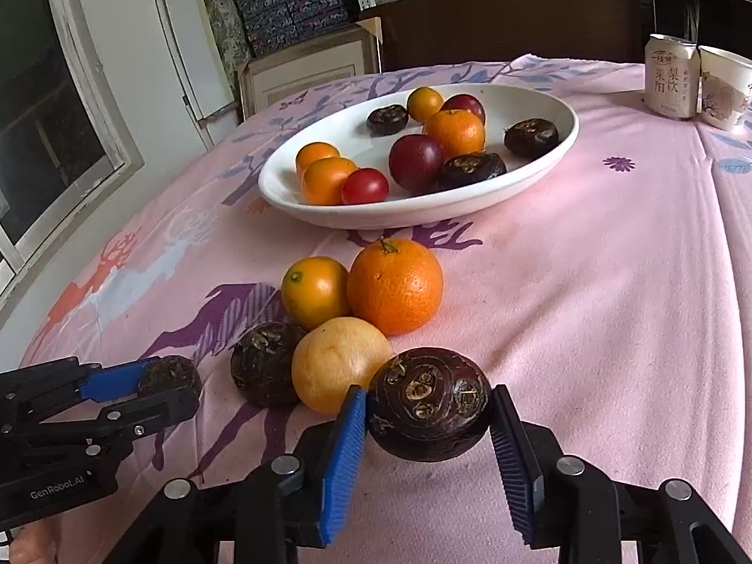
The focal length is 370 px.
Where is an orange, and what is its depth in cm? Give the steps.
Location: (395, 283)
Edge pixels: (355, 259), (436, 310)
Apparent size = sqrt((436 - 355)**2 + (310 - 259)**2) = 96 px
True size ~ 4.3 cm
Depth = focal length * true size / apparent size = 370 * 4.3 / 96 = 16.6 cm
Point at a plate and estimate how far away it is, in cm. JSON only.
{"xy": [509, 105], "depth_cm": 31.5}
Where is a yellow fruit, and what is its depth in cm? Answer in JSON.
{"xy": [341, 354], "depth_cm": 13.1}
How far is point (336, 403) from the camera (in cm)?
12.9
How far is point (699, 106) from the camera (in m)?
0.292
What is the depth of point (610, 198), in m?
0.220
